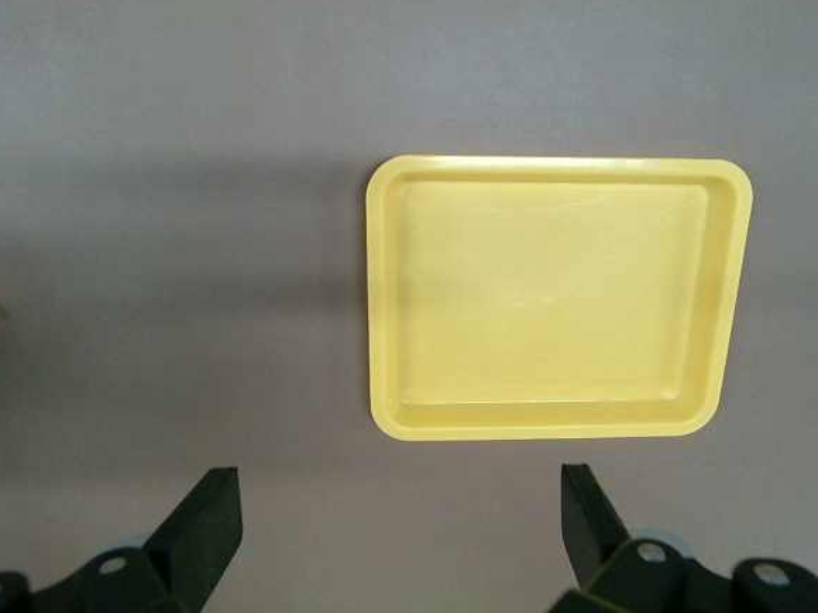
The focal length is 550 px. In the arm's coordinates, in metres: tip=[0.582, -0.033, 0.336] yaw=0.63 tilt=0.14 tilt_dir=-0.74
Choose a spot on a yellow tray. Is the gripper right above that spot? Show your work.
Yellow tray: pixel (391, 289)
Spot straight below the gripper: (410, 248)
Gap right in the picture ≈ -0.018 m
Gap up in the picture ≈ -0.035 m
Picture right, in the arm's axes = (cos(yaw), sin(yaw)) = (cos(0.63), sin(0.63)) = (0.808, 0.589)
Picture up, in the arm's axes = (-sin(yaw), cos(yaw)) = (-0.589, 0.808)
Move = gap right × picture right + gap up × picture up = -0.018 × (0.808, 0.589) + (-0.035) × (-0.589, 0.808) = (0.006, -0.039) m
Target = tip + move = (0.582, -0.033) + (0.006, -0.039) = (0.588, -0.072) m
Distance to move = √(0.006² + (-0.039)²) = 0.039 m
Lined up (within 0.02 m)? 0.039 ≥ 0.02, so no
